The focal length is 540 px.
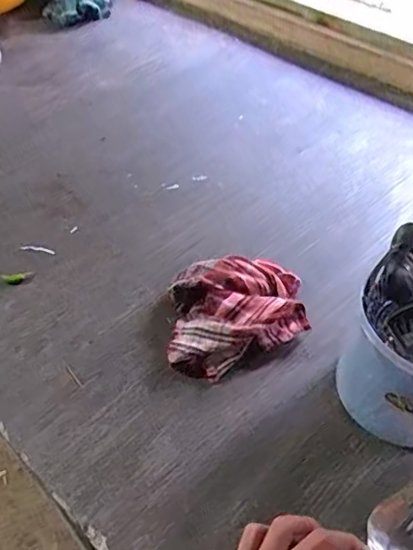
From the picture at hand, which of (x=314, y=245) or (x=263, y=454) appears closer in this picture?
(x=263, y=454)

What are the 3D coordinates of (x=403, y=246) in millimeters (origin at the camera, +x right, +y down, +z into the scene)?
(171, -24, 474)

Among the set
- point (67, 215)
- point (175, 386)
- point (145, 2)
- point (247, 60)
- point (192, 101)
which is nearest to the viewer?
point (175, 386)

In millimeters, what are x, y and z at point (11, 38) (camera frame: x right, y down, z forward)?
(-410, -495, 1146)

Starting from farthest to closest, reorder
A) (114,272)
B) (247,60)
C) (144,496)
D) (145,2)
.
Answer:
(145,2) > (247,60) > (114,272) > (144,496)

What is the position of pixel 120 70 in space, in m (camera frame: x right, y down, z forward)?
(-0.160, -0.376, 1.010)

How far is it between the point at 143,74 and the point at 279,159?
336 millimetres

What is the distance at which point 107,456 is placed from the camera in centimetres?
51.4

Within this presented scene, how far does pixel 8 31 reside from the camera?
115.1 cm

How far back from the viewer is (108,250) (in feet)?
2.341

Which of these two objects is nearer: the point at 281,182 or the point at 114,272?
the point at 114,272

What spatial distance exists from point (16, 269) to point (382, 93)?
664 millimetres

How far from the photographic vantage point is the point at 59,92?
972mm

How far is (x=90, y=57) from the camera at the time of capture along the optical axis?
3.536ft

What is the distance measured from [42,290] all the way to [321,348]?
0.345 meters

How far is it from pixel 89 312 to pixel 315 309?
0.889 ft

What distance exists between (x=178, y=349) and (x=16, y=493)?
1.140 meters

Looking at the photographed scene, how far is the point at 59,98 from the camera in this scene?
960 mm

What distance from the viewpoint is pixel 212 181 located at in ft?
2.604

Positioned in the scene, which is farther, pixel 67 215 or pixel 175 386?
pixel 67 215

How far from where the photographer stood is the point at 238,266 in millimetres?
616

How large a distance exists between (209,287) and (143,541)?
268mm

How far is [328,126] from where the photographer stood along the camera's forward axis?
865 millimetres
